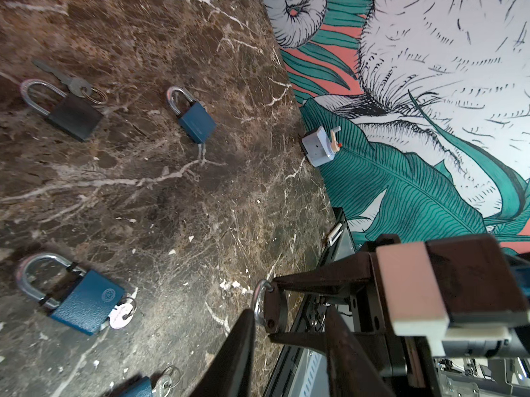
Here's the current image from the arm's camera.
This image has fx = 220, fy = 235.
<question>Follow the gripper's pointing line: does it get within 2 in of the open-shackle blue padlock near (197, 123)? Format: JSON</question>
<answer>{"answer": false}</answer>
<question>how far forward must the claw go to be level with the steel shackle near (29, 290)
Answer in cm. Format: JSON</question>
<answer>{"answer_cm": 5.0}</answer>
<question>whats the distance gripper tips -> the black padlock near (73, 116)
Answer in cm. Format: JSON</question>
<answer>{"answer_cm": 24.2}</answer>
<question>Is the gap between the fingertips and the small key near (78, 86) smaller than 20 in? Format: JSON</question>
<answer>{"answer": true}</answer>
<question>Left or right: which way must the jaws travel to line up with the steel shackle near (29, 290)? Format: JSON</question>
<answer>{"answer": "left"}</answer>
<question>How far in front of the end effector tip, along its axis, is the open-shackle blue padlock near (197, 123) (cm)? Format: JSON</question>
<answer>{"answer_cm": 25.2}</answer>
